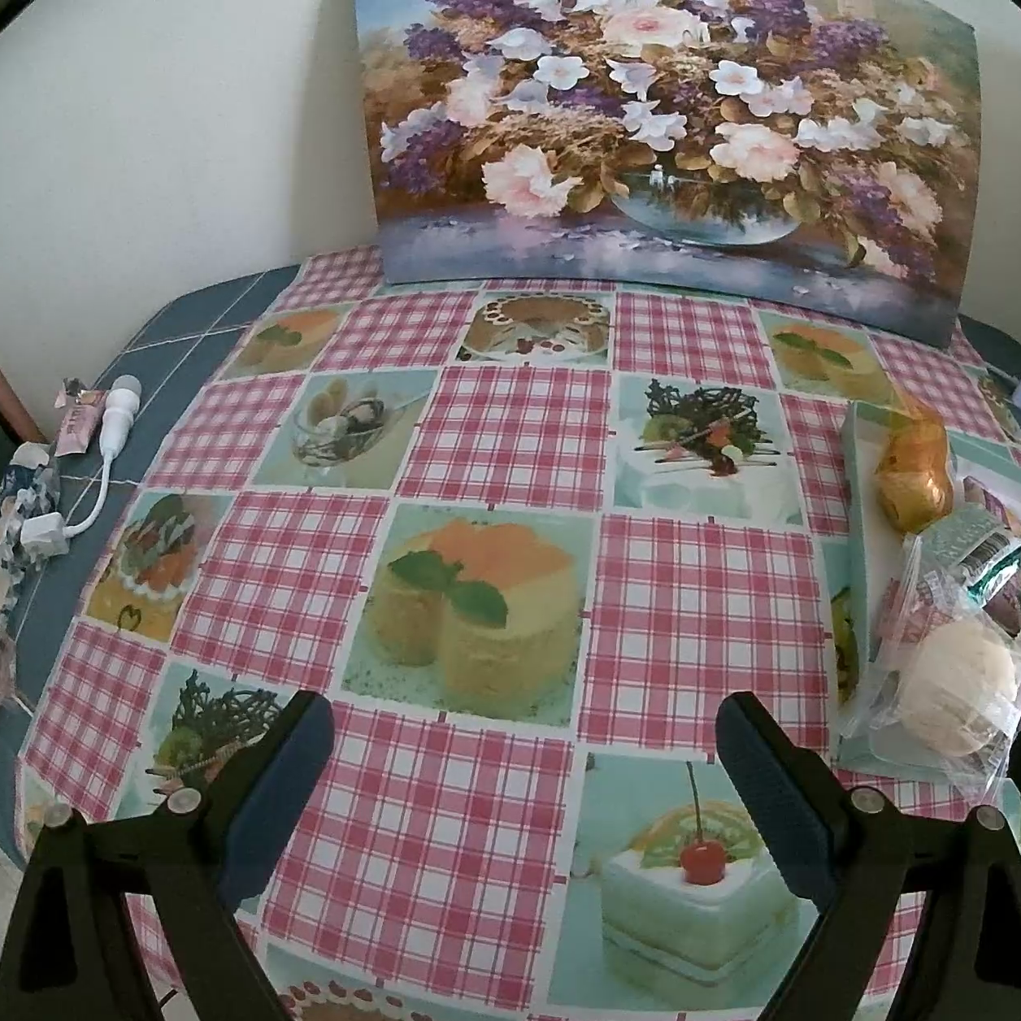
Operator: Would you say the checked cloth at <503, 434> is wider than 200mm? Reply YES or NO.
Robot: NO.
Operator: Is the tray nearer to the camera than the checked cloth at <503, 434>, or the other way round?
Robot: The tray.
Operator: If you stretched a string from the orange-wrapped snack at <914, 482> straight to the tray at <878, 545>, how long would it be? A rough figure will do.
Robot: 44mm.
